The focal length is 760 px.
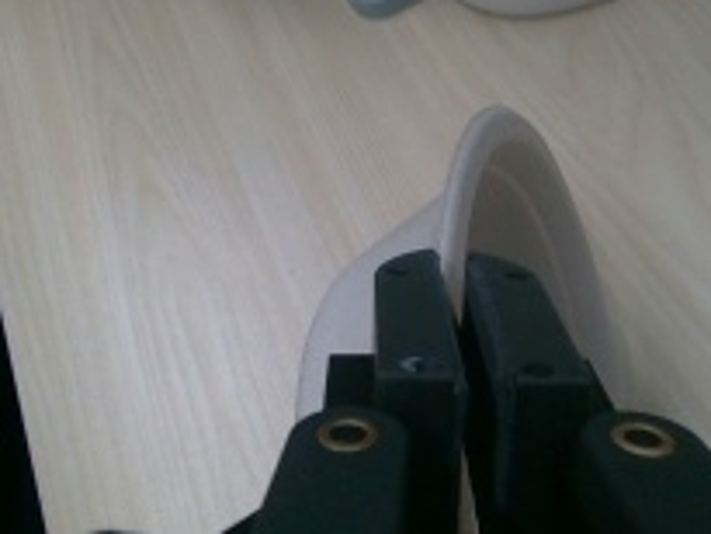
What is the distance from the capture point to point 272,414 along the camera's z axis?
0.828 feet

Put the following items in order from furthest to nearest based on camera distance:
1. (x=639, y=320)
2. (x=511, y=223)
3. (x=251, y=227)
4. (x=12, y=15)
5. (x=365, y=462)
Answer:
1. (x=12, y=15)
2. (x=251, y=227)
3. (x=639, y=320)
4. (x=511, y=223)
5. (x=365, y=462)

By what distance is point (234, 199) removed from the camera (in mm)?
290

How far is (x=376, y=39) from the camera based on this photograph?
308 mm

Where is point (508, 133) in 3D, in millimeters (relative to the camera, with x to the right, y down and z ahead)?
(35, -30, 169)

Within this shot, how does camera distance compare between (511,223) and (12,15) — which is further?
(12,15)

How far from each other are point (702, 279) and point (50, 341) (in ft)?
0.753

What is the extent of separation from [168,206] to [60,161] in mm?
58

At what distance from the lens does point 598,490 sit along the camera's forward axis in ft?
0.215

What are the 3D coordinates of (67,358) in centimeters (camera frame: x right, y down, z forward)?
(-10.5, 3.4, 27.8)

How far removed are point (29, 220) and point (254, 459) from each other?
0.464 feet

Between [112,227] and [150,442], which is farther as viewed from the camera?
[112,227]

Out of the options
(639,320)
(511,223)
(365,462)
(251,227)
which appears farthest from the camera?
(251,227)

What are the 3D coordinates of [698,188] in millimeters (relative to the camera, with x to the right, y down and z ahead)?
(116, -26, 251)

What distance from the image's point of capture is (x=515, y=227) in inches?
7.66

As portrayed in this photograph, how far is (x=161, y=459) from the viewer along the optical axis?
0.254 meters

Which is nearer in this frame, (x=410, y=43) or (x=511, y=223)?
(x=511, y=223)

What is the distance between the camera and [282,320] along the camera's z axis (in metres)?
0.265

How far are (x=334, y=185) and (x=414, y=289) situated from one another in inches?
7.52

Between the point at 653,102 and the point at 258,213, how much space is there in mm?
150

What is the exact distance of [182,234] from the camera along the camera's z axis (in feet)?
0.948

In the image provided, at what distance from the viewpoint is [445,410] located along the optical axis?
0.076 m
